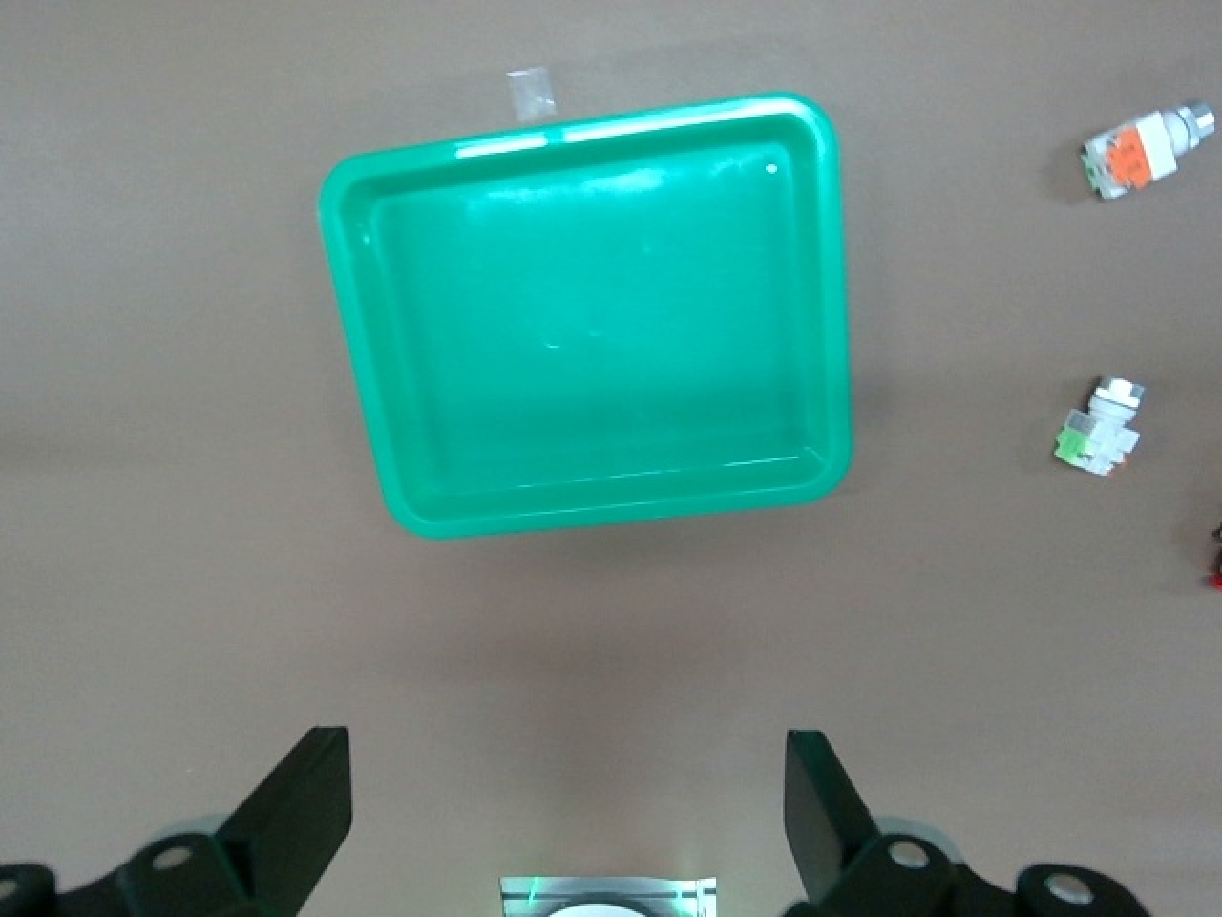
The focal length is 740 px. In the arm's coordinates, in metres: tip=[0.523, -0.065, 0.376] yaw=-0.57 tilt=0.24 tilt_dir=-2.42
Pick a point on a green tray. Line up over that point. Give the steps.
Green tray: pixel (596, 319)
Spot straight below the gripper: (638, 384)
Error right in the image ≈ -0.028 m
Error up in the image ≈ 0.045 m
Image right, in the arm's axes = (cos(yaw), sin(yaw)) = (cos(-0.57), sin(-0.57)) = (0.842, -0.540)
Image up, in the arm's axes = (-sin(yaw), cos(yaw)) = (0.540, 0.842)
Move = error right * image right + error up * image up = -0.028 * (0.842, -0.540) + 0.045 * (0.540, 0.842) = (0.001, 0.053) m
Goal = tip + move = (0.523, -0.065) + (0.001, 0.053) = (0.524, -0.012) m
Distance to move = sqrt(0.001^2 + 0.053^2) = 0.053 m
Lined up to begin with (within 0.02 m)? 0.053 >= 0.02, so no
